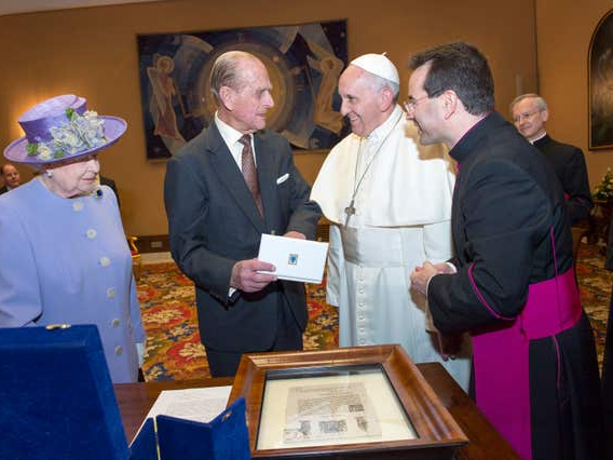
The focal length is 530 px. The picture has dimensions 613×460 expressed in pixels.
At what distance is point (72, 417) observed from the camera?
63 centimetres

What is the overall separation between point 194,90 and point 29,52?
10.8ft

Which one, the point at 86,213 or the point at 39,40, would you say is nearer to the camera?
the point at 86,213

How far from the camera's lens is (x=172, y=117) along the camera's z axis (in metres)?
10.2

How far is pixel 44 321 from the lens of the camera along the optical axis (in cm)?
188

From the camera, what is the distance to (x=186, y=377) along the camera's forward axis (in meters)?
4.25

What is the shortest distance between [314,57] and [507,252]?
30.0 feet

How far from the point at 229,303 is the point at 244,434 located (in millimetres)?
1669

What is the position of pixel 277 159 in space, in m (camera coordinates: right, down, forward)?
(-0.14, -0.34, 2.55)

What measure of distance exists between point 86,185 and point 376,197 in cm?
138

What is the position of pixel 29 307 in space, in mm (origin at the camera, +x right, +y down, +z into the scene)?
(-937, 261, 1787)

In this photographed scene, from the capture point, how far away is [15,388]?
0.62 meters

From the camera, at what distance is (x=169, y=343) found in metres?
5.20

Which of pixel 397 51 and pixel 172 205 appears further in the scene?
pixel 397 51

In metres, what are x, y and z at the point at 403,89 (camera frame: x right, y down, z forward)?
(1.80, -2.62, 9.97)

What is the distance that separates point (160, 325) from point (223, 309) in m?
3.70

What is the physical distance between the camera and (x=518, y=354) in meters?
1.73

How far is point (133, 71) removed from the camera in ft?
33.5

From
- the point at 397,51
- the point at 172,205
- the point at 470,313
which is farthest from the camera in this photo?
the point at 397,51

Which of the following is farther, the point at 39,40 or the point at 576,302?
the point at 39,40

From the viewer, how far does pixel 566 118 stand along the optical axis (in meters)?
9.28

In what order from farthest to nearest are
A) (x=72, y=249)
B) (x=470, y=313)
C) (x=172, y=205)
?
(x=172, y=205), (x=72, y=249), (x=470, y=313)

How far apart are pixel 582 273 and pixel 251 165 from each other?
6.03 metres
